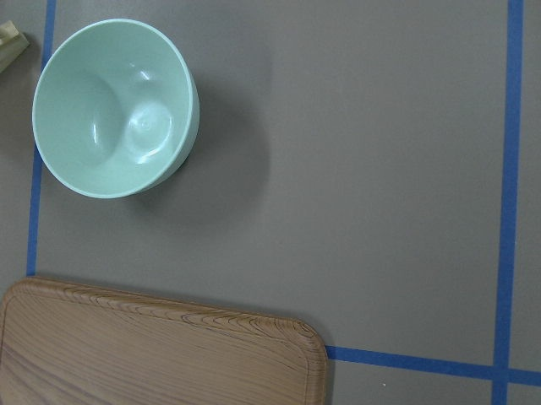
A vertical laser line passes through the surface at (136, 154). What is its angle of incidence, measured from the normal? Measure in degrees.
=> 11°
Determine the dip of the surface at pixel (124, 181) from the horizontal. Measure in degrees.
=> 62°
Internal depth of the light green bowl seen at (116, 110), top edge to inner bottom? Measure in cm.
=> 5.3 cm
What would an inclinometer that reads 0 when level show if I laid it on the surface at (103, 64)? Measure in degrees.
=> 63°
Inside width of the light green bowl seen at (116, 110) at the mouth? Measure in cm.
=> 12.7 cm
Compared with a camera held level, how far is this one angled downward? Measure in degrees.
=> 77°
